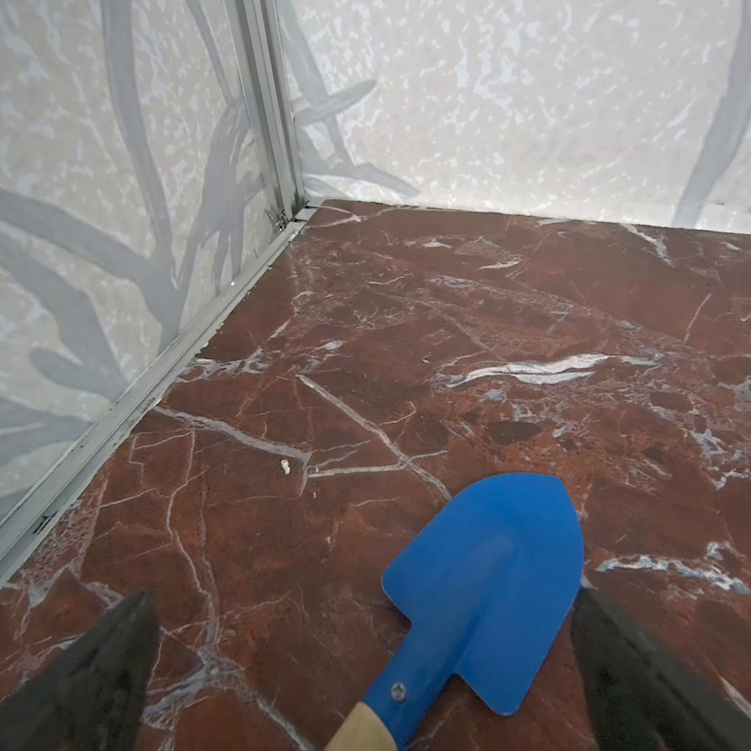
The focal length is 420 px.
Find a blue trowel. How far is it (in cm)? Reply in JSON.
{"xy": [484, 580], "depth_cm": 17.0}
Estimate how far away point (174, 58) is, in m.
0.328
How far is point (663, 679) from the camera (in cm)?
6.7
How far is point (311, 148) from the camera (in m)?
0.451
